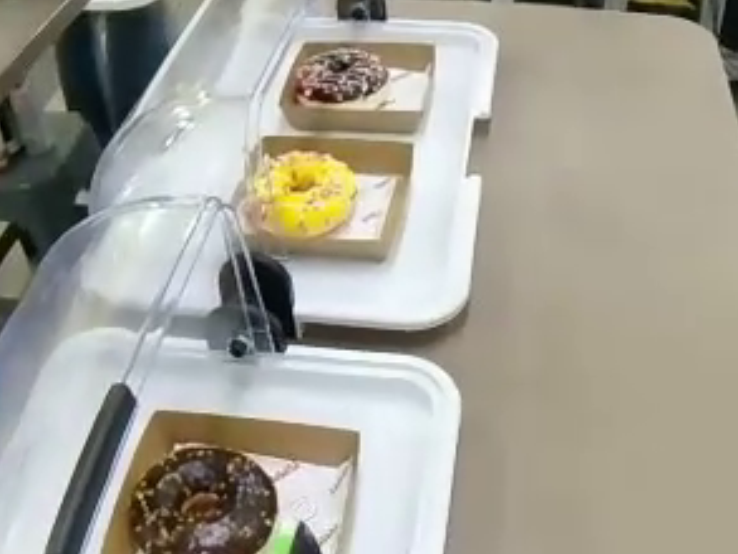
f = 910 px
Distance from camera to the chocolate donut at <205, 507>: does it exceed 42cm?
yes
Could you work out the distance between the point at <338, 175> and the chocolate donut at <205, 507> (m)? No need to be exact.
0.33m or so.
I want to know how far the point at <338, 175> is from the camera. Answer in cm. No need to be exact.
79cm or so.
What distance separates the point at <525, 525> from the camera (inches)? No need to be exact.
24in, roughly.
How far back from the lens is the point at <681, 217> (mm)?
The camera is 840mm from the point at <681, 217>.
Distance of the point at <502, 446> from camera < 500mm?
no
